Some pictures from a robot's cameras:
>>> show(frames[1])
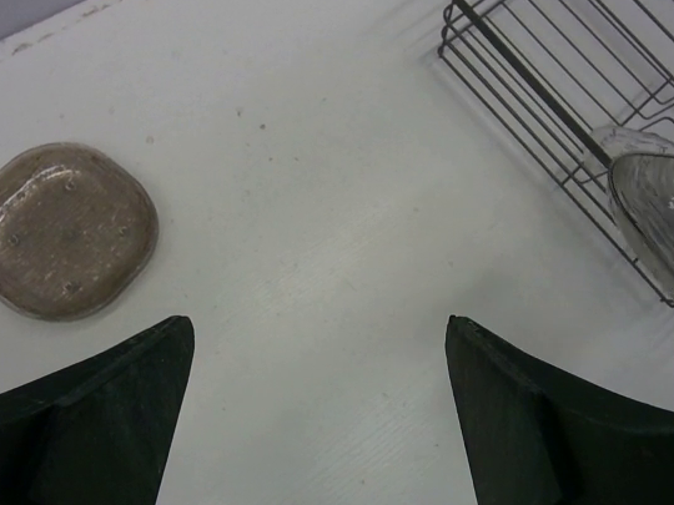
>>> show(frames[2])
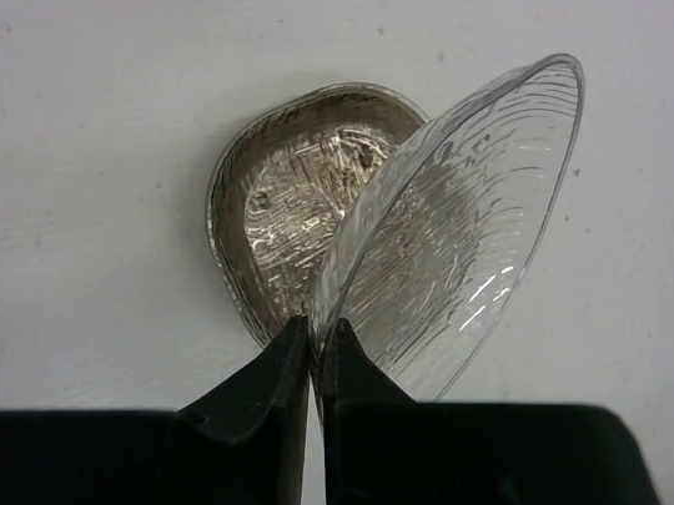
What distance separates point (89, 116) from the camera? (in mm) approx. 235 millimeters
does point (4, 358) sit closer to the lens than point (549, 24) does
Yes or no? yes
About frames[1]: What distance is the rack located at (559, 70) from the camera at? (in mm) approx. 555 millimeters
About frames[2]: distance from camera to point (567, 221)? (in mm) approx. 366 millimeters
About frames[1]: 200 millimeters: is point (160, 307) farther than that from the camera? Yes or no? yes
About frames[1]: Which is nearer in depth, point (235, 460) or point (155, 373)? point (155, 373)
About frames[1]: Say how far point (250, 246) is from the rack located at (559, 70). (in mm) approx. 400 millimeters
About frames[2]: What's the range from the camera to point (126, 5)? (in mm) approx. 236 millimeters
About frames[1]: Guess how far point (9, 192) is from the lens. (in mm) approx. 406 millimeters
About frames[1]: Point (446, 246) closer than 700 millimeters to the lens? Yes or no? yes
